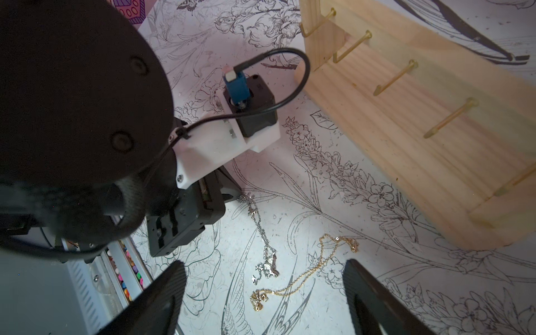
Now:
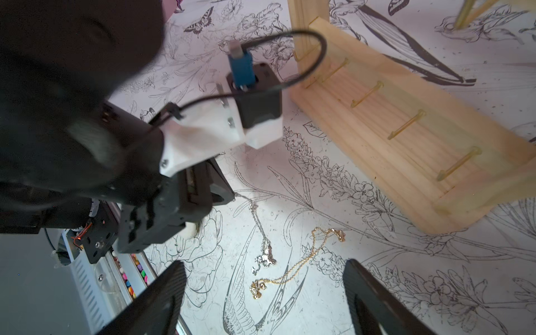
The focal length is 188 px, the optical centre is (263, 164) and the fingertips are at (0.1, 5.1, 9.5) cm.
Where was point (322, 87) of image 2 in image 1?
[334, 69]
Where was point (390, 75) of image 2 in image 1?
[430, 51]
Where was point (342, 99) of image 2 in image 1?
[359, 84]
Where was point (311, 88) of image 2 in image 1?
[321, 71]
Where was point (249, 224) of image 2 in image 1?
[249, 227]
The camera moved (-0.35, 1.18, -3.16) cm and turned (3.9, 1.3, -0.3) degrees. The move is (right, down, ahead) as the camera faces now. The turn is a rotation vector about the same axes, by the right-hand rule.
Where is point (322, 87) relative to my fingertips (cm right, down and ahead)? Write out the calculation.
Same point in image 1: (334, 69)
Lens distortion: small
Without the rotation = (334, 69) rotated by (-3.9, -1.3, 0.3) degrees = (328, 86)
Shift in x = 328 - 322 = 6 px, too small to triangulate
Estimated depth ≈ 26.8 cm
Right of the camera ≈ 8.5 cm
Down from the camera ≈ -10.2 cm
Offset = (right, down, depth) - fingertips = (8.5, -10.2, 26.8) - (0.1, 5.1, 9.5) = (8.4, -15.3, 17.3) cm
Would closing now pinch that exact spot? no
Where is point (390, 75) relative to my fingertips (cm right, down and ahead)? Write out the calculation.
Same point in image 1: (430, 51)
Lens distortion: small
Without the rotation = (430, 51) rotated by (-3.9, -1.3, 0.3) degrees = (417, 70)
Shift in x = 417 - 390 = 27 px
Pixels from centre = 417 - 263 = 154 px
Depth = (focal length * move right - pixels from centre * move ahead) / shift = (188 * (-0.35) - 154 * (-3.16)) / 27 = (-65.8 - (-486.64)) / 27 = 420.84 / 27 = 15.6 cm
Right of the camera ≈ 10.6 cm
Down from the camera ≈ -6.9 cm
Offset = (right, down, depth) - fingertips = (10.6, -6.9, 15.6) - (0.1, 5.1, 9.5) = (10.5, -12.0, 6.1) cm
Would closing now pinch that exact spot? no
